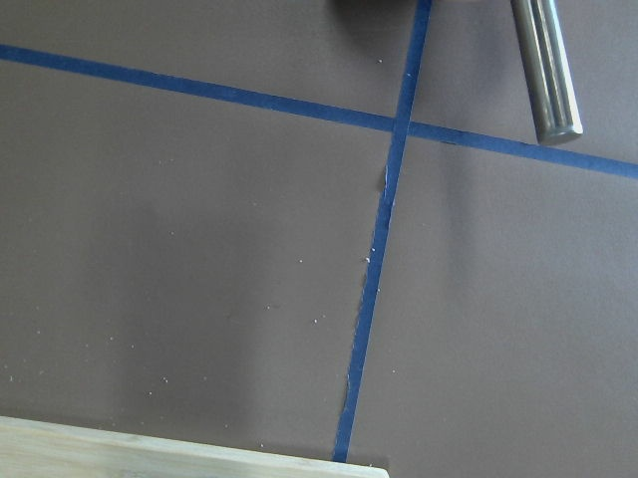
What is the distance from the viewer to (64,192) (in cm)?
31.5

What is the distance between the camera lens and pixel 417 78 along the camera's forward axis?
0.32 m

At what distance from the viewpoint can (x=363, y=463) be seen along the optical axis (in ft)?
1.07

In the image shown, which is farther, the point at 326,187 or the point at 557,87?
the point at 326,187

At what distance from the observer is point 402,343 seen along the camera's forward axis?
32.7 cm

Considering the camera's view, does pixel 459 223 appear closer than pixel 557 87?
No

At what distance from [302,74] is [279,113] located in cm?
3.1

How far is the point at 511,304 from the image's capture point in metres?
0.33

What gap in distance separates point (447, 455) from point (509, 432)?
48 millimetres

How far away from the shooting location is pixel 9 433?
0.30 m

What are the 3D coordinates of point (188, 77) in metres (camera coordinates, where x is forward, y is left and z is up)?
(0.316, 0.090, 0.110)

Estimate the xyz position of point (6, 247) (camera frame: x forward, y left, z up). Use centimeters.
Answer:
(31.5, 21.5, -0.7)

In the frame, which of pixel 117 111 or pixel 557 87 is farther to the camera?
pixel 117 111

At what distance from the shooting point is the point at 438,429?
32.9 centimetres

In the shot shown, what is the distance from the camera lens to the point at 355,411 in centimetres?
32.7

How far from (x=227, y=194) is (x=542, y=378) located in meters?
0.26

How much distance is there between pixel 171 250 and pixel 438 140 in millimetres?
201

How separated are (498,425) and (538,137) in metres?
0.22

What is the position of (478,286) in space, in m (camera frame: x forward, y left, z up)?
(0.327, -0.112, -0.035)

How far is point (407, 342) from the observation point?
327mm

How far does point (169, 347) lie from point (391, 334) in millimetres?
155
